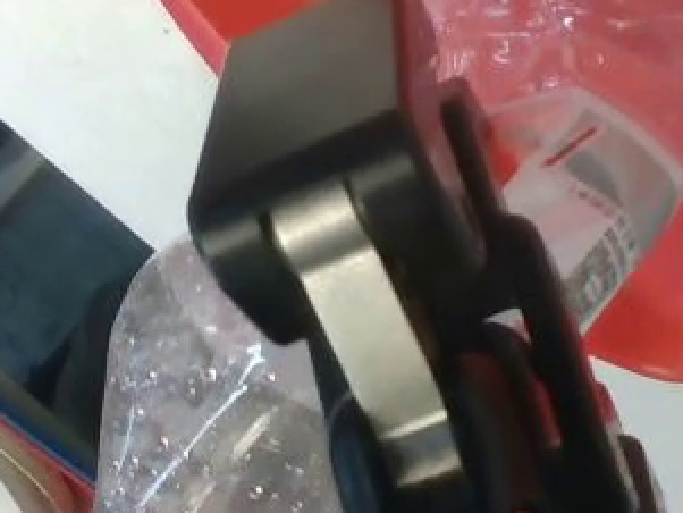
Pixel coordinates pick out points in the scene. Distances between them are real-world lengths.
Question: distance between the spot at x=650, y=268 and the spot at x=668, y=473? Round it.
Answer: 0.12 meters

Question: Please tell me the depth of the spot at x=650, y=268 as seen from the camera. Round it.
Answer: 0.44 meters

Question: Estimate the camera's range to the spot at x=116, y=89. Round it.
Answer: 0.56 meters

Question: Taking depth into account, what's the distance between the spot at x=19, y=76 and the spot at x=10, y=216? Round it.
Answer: 1.06 meters

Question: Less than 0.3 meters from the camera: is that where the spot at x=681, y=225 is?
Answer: no

